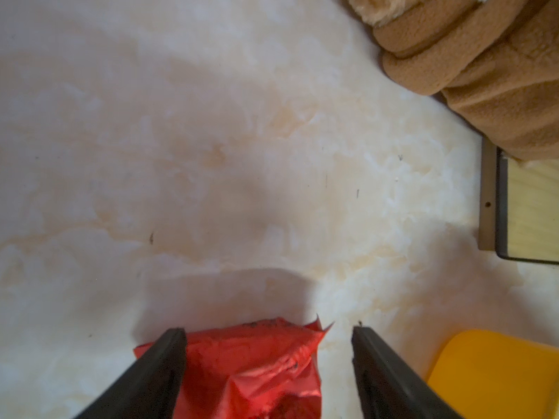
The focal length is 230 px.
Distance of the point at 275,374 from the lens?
Roughly 9.9 cm from the viewpoint.

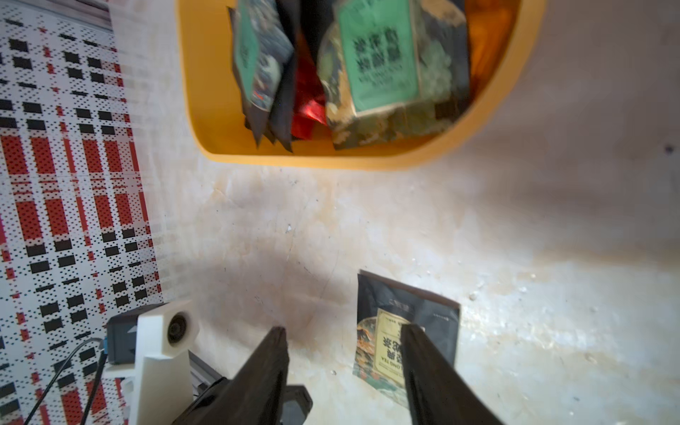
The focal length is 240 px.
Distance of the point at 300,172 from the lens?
Roughly 23.0 cm from the viewpoint.

